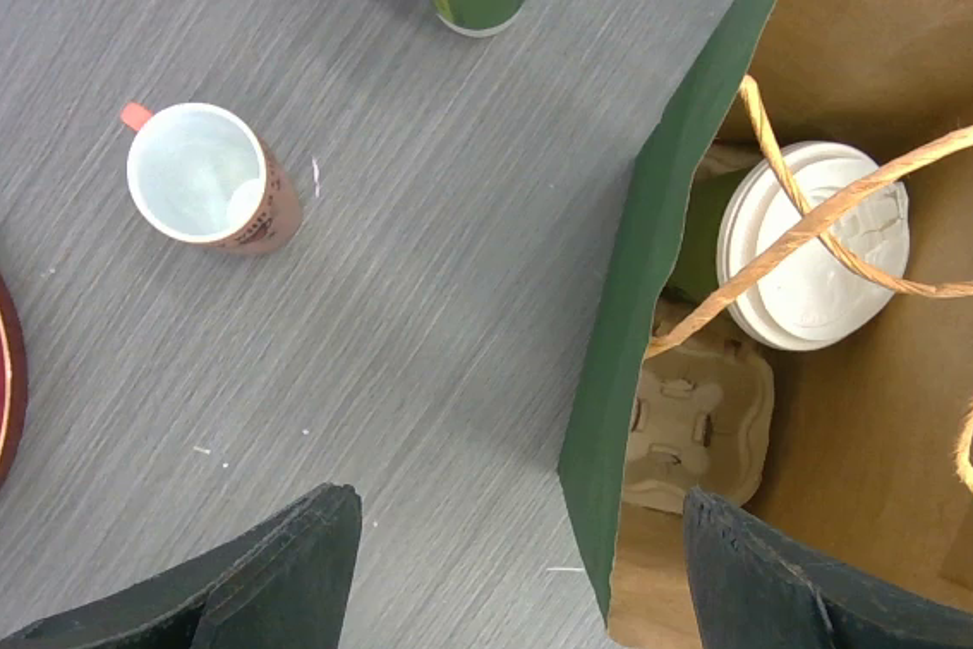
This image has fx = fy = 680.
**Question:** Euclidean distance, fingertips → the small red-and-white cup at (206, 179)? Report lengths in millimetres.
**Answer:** 333 mm

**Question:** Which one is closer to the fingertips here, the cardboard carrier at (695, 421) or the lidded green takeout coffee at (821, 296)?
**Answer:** the lidded green takeout coffee

